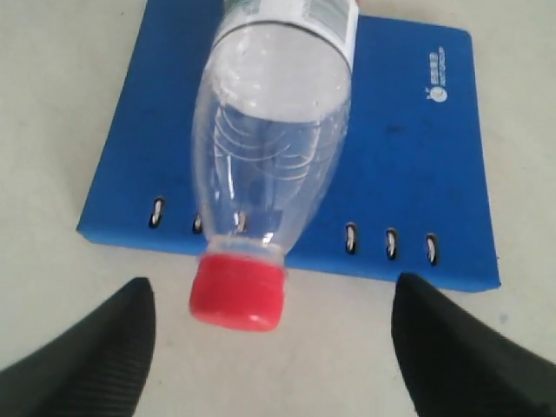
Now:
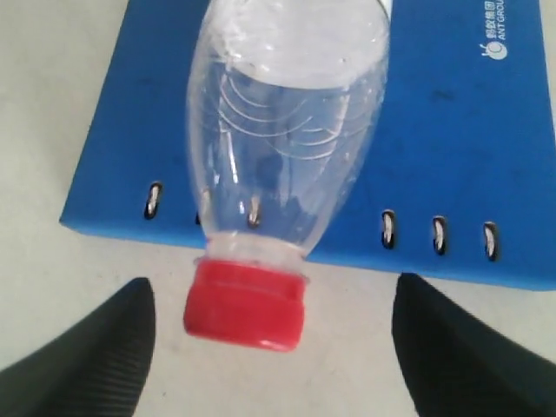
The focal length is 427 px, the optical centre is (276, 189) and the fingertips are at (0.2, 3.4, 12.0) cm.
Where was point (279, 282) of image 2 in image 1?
[265, 272]
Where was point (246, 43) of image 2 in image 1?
[239, 84]
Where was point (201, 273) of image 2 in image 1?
[204, 265]
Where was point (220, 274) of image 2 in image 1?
[219, 265]
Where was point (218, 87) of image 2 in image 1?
[214, 119]
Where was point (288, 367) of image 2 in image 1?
[266, 357]
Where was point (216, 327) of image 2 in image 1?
[216, 306]
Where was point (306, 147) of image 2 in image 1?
[286, 169]
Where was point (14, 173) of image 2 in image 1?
[32, 189]
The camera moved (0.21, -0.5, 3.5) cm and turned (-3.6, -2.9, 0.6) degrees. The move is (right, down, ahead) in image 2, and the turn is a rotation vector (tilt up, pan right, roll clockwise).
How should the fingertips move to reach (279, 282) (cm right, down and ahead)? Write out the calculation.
Match in image 1: (265, 272)
Lens distortion: small
Corrected for the turn = (265, 272) rotated by (3.6, 2.9, -0.6) degrees = (287, 244)
Parallax in y = 244 − 282 = -38 px
Pixels from centre = 244 − 189 = 55 px
Depth = (focal length × move down − pixels from centre × move ahead) / parallax = (427 × (-0.5) − 55 × 3.5) / (-38) = (-213.5 − 192.5) / (-38) = -406 / (-38) = 10.7 cm
Right of the camera = (x − centre x) × depth / focal length = (279 − 276) × 10.7 / 427 = 0.1 cm
Down from the camera = (y − centre y) × depth / focal length = (282 − 189) × 10.7 / 427 = 2.3 cm
Offset = (right, down, depth) − fingertips = (0.1, 2.3, 10.7) − (0.2, 3.4, 12.0) = (-0.1, -1.1, -1.3) cm
Is that point where the fingertips would close? maybe
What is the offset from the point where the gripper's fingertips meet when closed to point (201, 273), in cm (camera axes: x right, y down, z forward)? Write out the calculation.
Match in image 1: (204, 265)
Lens distortion: small
Corrected for the turn = (204, 265) rotated by (3.6, 2.9, -0.6) degrees = (227, 238)
Parallax in y = 238 − 273 = -35 px
Pixels from centre = 238 − 189 = 49 px
Depth = (focal length × move down − pixels from centre × move ahead) / parallax = (427 × (-0.5) − 49 × 3.5) / (-35) = (-213.5 − 171.5) / (-35) = -385 / (-35) = 11.0 cm
Right of the camera = (x − centre x) × depth / focal length = (201 − 276) × 11.0 / 427 = -1.9 cm
Down from the camera = (y − centre y) × depth / focal length = (273 − 189) × 11.0 / 427 = 2.2 cm
Offset = (right, down, depth) − fingertips = (-1.9, 2.2, 11.0) − (0.2, 3.4, 12.0) = (-2.1, -1.2, -1.0) cm
Is that point where the fingertips would close? maybe
